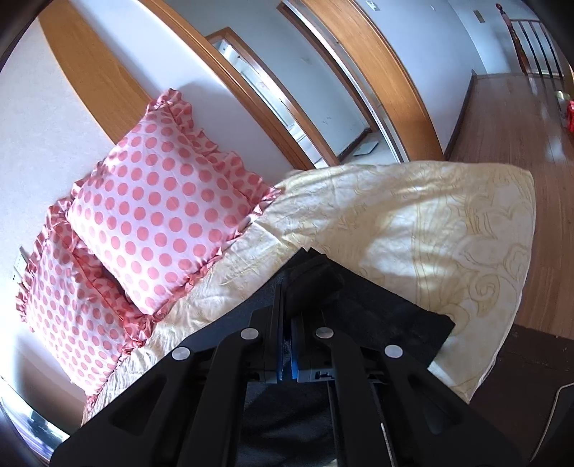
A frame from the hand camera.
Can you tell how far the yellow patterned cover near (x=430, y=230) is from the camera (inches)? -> Around 6 in
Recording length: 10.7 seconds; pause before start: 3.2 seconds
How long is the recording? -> 10.7 seconds
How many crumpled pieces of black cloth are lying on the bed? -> There is one crumpled piece of black cloth on the bed.
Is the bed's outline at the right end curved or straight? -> Curved
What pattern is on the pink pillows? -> Polka dots
